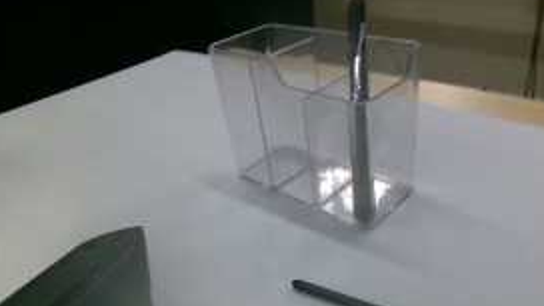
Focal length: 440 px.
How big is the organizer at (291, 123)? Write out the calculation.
Real size ≈ 13.0 cm
Opposite edges: (226, 119), (414, 130)
Size in the image = √((414 − 226)² + (130 − 119)²) = 188 px
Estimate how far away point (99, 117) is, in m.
0.472
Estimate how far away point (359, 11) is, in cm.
25.8
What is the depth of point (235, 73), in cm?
27.7
